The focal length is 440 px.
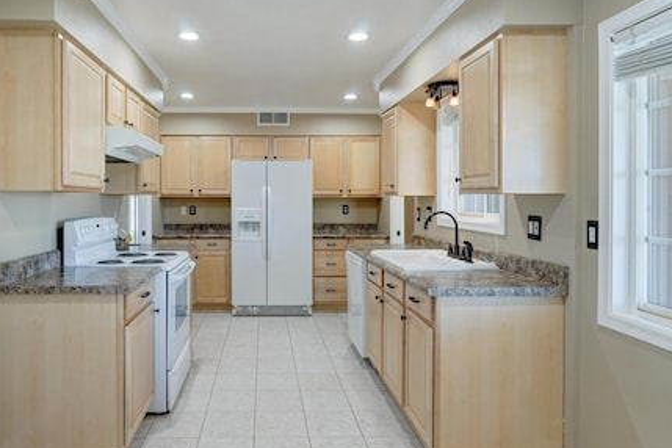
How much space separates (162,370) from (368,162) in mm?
3790

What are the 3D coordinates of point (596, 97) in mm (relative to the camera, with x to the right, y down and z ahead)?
(1131, -568, 2135)

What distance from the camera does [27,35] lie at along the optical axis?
1927 millimetres

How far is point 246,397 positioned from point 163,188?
3183 mm

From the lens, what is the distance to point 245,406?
2.91 metres

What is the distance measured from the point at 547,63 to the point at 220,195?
13.4 feet

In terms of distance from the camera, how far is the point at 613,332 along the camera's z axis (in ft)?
6.86

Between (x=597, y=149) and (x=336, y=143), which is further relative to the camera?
(x=336, y=143)

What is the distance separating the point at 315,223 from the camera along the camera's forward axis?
6025mm

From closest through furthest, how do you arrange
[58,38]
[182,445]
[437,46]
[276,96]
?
[58,38], [182,445], [437,46], [276,96]

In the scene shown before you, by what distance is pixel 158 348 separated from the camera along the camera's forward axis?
2672 millimetres

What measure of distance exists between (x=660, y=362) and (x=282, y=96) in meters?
4.01

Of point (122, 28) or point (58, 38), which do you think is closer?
point (58, 38)

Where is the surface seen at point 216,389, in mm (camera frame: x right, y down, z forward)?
(-867, 1172, 3142)

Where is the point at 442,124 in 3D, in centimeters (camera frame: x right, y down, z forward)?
(83, -81, 370)

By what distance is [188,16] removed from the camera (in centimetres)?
262

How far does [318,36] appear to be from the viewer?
308 cm

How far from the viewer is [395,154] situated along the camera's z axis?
151 inches

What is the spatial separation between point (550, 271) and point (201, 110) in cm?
434

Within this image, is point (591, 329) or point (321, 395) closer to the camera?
point (591, 329)

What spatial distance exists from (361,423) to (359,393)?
42 centimetres

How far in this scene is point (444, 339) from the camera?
2.24 meters

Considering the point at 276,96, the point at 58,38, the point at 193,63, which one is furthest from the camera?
the point at 276,96
